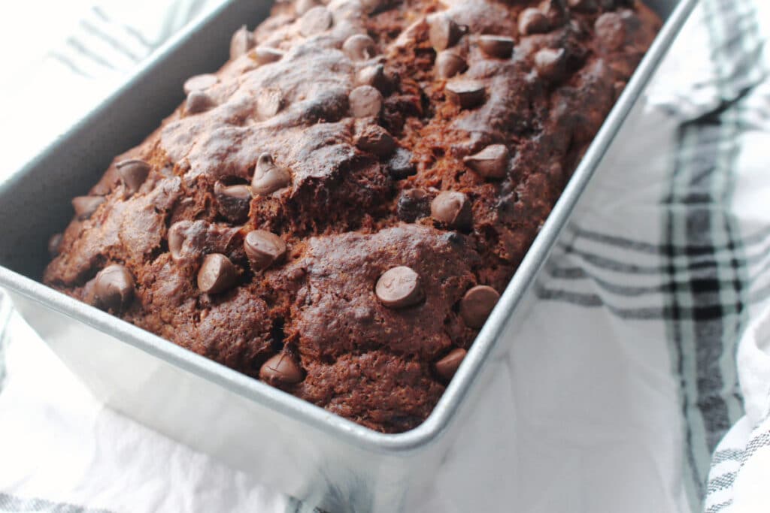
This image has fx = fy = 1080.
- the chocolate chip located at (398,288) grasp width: 10 mm
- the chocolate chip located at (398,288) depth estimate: 240 mm
